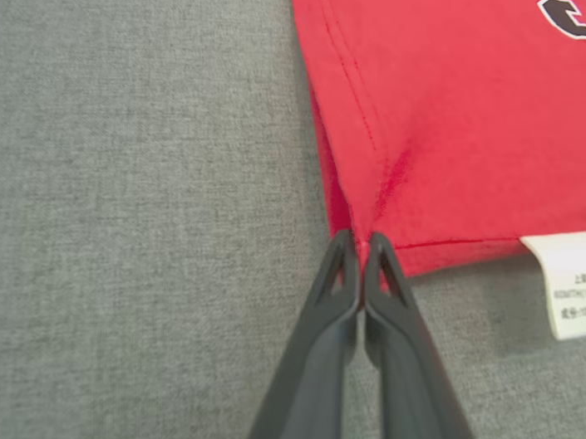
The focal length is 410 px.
The range from the camera to the spot at pixel x=568, y=41 is 19.2 centimetres.
The camera's distance to the spot at pixel x=56, y=170 comes out to 12.9 centimetres.
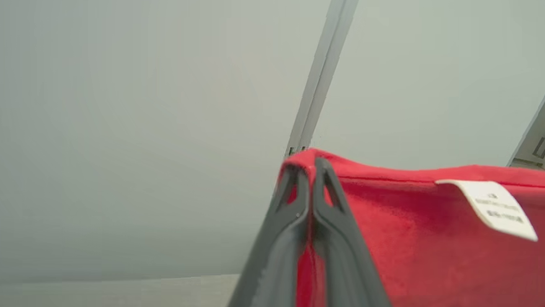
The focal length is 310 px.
The range from the camera to the spot at pixel x=35, y=170 is 57.4 centimetres.
The camera's distance to the spot at pixel x=234, y=60 comes out to 60.9 centimetres.
